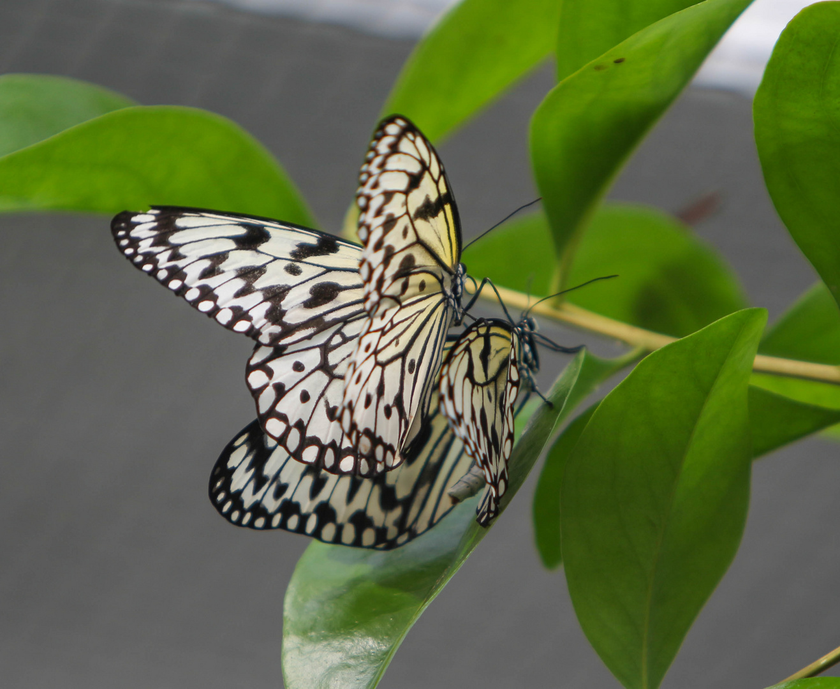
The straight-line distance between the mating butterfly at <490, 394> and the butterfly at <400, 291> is 0.04 m.
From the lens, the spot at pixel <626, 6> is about 0.24 m away.
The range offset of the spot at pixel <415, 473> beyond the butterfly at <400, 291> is 0.04 m.
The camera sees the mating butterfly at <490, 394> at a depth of 0.25 m.
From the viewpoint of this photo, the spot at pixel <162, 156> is 0.27 m away.
